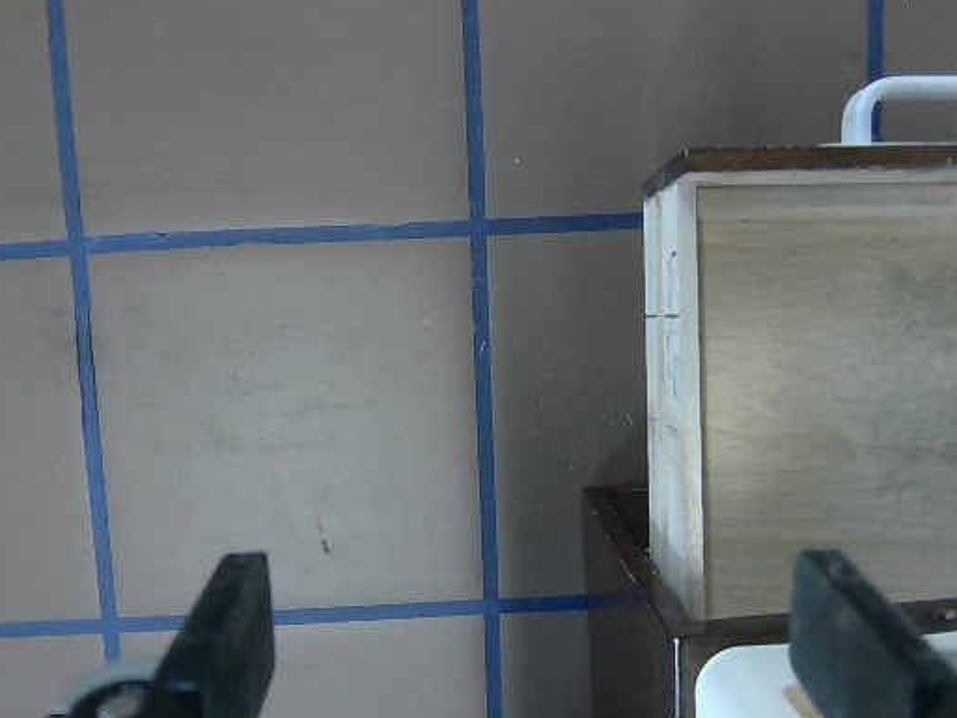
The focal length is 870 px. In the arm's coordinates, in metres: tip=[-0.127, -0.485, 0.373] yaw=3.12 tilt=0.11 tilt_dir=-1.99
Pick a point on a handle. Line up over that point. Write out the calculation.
Handle: at (931, 88)
Spot straight below the gripper: (475, 349)
Gap right in the picture: about 0.194 m
Gap up in the picture: about 0.125 m
Picture right, in the arm's axes = (cos(yaw), sin(yaw)) = (cos(3.12), sin(3.12)) = (-1.000, 0.022)
Picture up, in the arm's axes = (-sin(yaw), cos(yaw)) = (-0.022, -1.000)
Move = gap right * picture right + gap up * picture up = 0.194 * (-1.000, 0.022) + 0.125 * (-0.022, -1.000) = (-0.197, -0.121) m
New position = tip + move = (-0.127, -0.485) + (-0.197, -0.121) = (-0.324, -0.606) m
Length of the move = sqrt((-0.197)^2 + (-0.121)^2) = 0.231 m
Already lined up (within 0.02 m)? 0.231 >= 0.02, so no
